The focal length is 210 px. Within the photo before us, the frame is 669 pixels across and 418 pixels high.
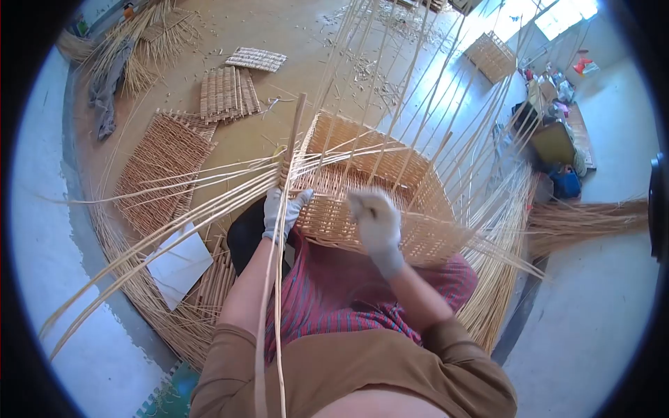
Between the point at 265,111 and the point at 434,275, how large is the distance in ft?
3.40

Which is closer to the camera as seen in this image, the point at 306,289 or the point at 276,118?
the point at 306,289

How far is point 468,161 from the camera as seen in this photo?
1.23 m

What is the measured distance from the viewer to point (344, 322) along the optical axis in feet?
1.48

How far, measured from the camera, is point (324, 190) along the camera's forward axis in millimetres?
779

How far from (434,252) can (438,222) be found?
13.9 cm

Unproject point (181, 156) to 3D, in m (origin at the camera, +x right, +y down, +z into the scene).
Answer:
(-0.747, -0.239, 0.784)

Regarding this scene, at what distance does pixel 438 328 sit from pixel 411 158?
79.1cm

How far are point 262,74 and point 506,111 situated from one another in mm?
2361

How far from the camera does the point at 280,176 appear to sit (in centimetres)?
46.3

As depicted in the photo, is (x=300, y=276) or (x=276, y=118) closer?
(x=300, y=276)

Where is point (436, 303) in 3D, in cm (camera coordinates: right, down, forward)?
(18.4, 18.5, 34.9)

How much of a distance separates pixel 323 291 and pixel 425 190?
64.6cm

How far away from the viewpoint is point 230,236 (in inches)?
17.86

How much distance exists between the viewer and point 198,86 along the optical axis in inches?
34.68

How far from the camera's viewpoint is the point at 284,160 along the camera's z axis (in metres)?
0.45

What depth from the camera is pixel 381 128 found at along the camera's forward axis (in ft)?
3.38

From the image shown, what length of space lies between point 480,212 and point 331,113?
3.497ft

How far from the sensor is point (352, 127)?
848mm

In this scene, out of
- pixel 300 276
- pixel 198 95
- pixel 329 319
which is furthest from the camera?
pixel 198 95

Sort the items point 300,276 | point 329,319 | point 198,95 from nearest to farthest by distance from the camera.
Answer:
point 329,319 → point 300,276 → point 198,95

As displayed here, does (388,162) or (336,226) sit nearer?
(336,226)

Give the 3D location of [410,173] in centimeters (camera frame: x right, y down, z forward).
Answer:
(35.0, -16.5, 100.9)
